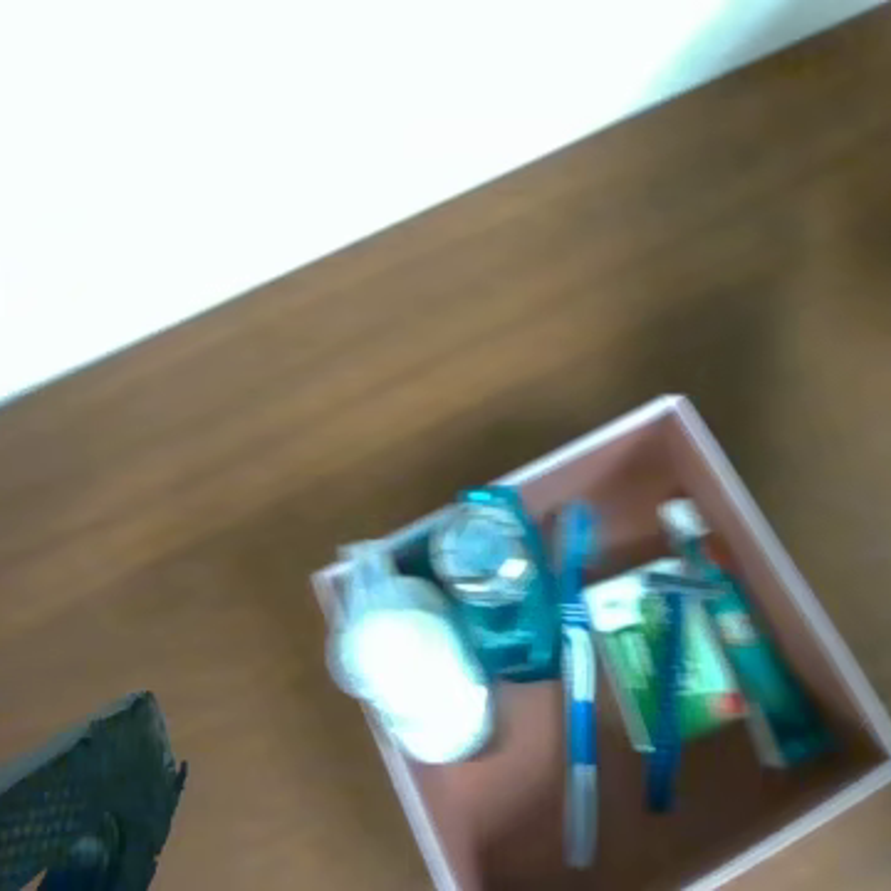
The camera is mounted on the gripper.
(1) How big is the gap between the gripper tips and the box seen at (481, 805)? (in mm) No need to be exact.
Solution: 358
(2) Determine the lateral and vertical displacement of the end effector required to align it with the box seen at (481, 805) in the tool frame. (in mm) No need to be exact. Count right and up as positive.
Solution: [-43, -278]
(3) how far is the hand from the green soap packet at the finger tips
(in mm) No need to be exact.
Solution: 335
